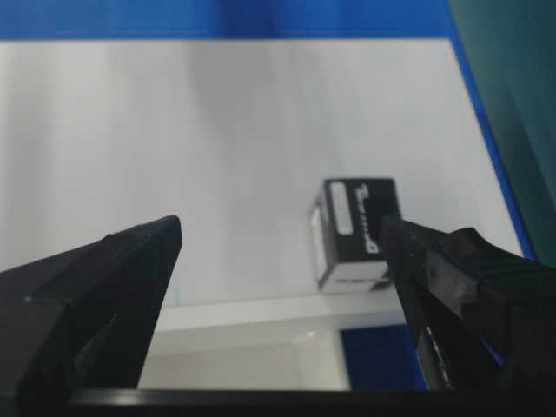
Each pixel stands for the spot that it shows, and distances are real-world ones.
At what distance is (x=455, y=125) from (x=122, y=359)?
39.2cm

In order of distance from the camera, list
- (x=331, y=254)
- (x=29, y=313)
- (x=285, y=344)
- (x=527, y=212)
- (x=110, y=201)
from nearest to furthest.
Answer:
1. (x=29, y=313)
2. (x=331, y=254)
3. (x=110, y=201)
4. (x=285, y=344)
5. (x=527, y=212)

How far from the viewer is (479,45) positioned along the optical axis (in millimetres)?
570

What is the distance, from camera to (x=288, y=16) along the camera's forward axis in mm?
581

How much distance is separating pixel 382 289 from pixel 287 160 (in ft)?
0.38

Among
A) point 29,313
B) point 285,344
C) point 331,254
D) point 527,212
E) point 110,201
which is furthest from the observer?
point 527,212

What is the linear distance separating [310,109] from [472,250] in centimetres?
33.7

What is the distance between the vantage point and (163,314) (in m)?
0.36

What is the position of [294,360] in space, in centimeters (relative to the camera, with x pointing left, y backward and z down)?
(-1.5, -43.1, 11.0)

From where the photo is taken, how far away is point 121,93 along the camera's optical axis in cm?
42.2

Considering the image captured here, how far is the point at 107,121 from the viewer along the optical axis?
0.41 m

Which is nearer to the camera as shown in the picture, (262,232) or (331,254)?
(331,254)

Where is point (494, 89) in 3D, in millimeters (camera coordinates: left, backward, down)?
(-214, -550, -124)

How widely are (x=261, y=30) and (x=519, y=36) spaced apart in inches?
9.73

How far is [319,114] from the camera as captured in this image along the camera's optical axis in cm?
43.9

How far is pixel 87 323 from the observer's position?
98 mm

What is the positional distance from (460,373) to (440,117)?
1.209 feet

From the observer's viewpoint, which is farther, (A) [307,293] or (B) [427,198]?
(B) [427,198]

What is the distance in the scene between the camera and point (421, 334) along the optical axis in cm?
13.0

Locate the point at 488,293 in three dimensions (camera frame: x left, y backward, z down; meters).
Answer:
(-0.036, -0.096, 0.013)

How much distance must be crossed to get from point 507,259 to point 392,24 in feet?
1.76

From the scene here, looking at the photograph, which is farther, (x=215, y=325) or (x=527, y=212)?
(x=527, y=212)

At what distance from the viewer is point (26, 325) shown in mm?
81
